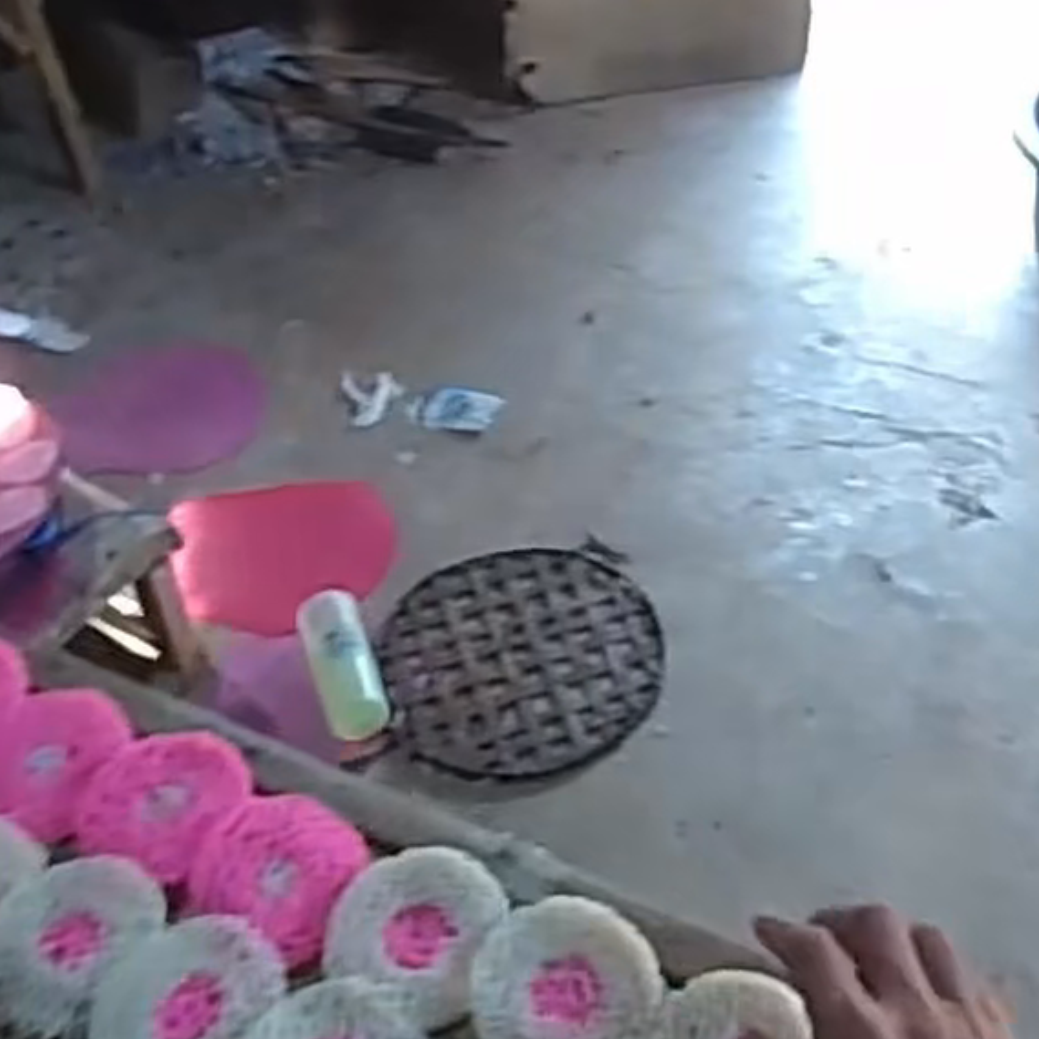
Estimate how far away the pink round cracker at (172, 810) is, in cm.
63.8
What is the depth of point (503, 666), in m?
1.87
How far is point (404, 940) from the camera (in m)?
0.58
